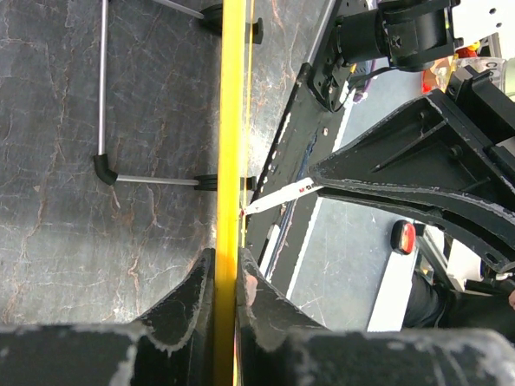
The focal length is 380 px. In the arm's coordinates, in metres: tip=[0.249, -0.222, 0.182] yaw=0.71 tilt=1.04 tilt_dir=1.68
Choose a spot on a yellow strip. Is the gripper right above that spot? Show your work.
Yellow strip: at (232, 121)
Spot straight below the gripper: (60, 221)
Error right in the picture ≈ -0.029 m (measured in the arm's xy plane; from this camera angle, the point appears right of the landing spot)
Error up in the picture ≈ 0.046 m
Picture right, in the arm's axes = (cos(yaw), sin(yaw)) = (cos(0.71), sin(0.71)) = (0.758, 0.652)
Picture up, in the arm's axes = (-sin(yaw), cos(yaw)) = (-0.652, 0.758)
Move = error right × picture right + error up × picture up = -0.029 × (0.758, 0.652) + 0.046 × (-0.652, 0.758) = (-0.052, 0.016) m
Goal = tip + move = (0.249, -0.222) + (-0.052, 0.016) = (0.197, -0.206) m
Distance to move = √((-0.052)² + 0.016²) = 0.054 m
Lined up (within 0.02 m)? 0.054 ≥ 0.02, so no
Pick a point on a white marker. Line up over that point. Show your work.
White marker: at (303, 186)
Spot straight below the gripper: (60, 221)
Error right in the picture ≈ 0.099 m
Error up in the picture ≈ 0.024 m
Picture right, in the arm's axes = (cos(yaw), sin(yaw)) = (cos(0.71), sin(0.71)) = (0.758, 0.652)
Picture up, in the arm's axes = (-sin(yaw), cos(yaw)) = (-0.652, 0.758)
Move = error right × picture right + error up × picture up = 0.099 × (0.758, 0.652) + 0.024 × (-0.652, 0.758) = (0.059, 0.083) m
Goal = tip + move = (0.249, -0.222) + (0.059, 0.083) = (0.308, -0.139) m
Distance to move = √(0.059² + 0.083²) = 0.102 m
Lined up to begin with (within 0.02 m)? 0.102 ≥ 0.02, so no
